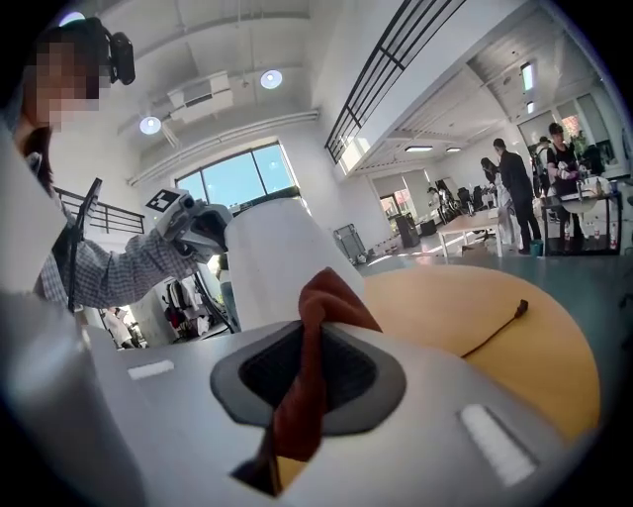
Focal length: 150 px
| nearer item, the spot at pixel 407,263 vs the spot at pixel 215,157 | spot at pixel 407,263 |
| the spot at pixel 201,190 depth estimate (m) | 3.52 |
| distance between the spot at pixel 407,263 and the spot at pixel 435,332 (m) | 2.68 |
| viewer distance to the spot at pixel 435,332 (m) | 0.26 |
